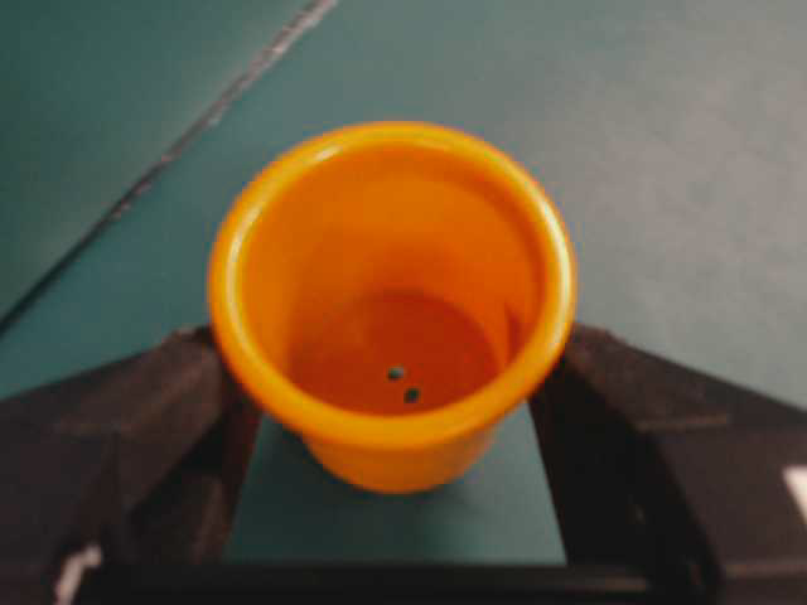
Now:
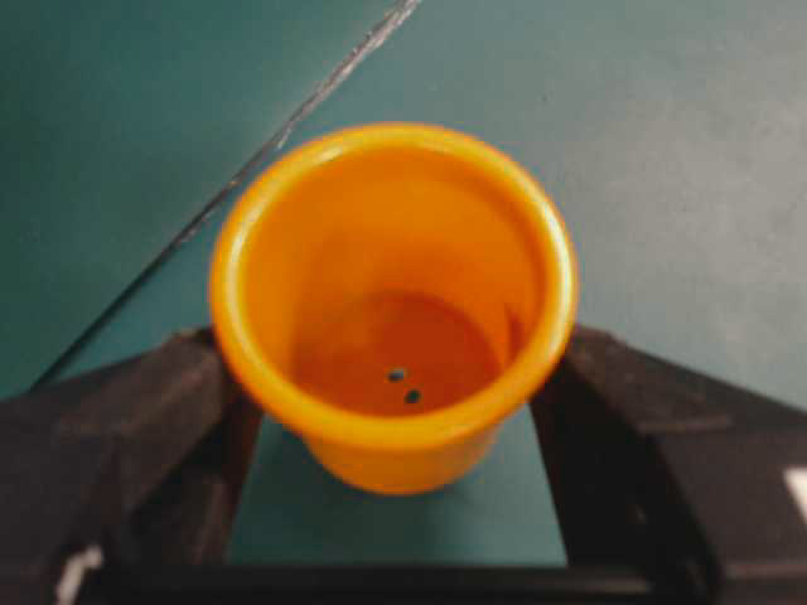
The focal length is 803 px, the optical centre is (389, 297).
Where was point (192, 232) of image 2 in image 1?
[123, 210]
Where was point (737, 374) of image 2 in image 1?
[664, 338]
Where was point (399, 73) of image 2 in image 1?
[334, 52]
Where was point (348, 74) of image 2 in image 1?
[284, 53]
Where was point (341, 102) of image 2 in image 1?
[275, 81]
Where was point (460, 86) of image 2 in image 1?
[395, 64]
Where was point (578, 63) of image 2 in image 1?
[511, 41]
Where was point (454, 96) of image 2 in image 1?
[389, 74]
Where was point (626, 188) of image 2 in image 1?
[557, 160]
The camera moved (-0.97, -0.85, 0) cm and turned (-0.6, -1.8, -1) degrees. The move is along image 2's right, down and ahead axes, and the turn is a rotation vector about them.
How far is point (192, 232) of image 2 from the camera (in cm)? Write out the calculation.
In image 1: (123, 210)
Lens distortion: small
Corrected for the turn = (123, 210) rotated by (0.6, 1.8, 1) degrees = (152, 198)
Disparity in x = 152 − 192 = -40 px
Pixels from centre = 152 − 389 = -237 px
Depth = (focal length × move right − pixels from centre × move ahead) / disparity = (803 × (-0.97) − (-237) × 0) / (-40) = (-778.91 − 0) / (-40) = -778.91 / (-40) = 19.5 cm
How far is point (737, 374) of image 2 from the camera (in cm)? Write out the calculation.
In image 1: (664, 338)
Lens distortion: small
Corrected for the turn = (664, 338) rotated by (0.6, 1.8, 1) degrees = (692, 335)
Disparity in x = 692 − 737 = -45 px
Pixels from centre = 692 − 389 = 303 px
Depth = (focal length × move right − pixels from centre × move ahead) / disparity = (803 × (-0.97) − 303 × 0) / (-45) = (-778.91 − 0) / (-45) = -778.91 / (-45) = 17.3 cm
